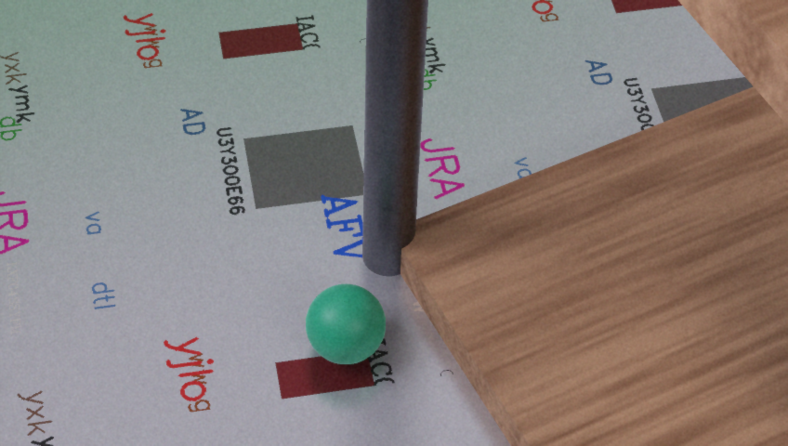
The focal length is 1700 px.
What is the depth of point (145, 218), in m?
0.674
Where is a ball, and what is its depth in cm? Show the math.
Position in the image: (346, 323)
Endpoints: (306, 324), (385, 324)
Size in pixels = 385 - 306 = 79 px
Physical size ≈ 2.9 cm
Distance from the camera = focal length · physical size / size in pixels = 1700 · 2.9 / 79 = 62.4 cm
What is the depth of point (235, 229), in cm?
67.2
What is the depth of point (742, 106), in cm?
69.8
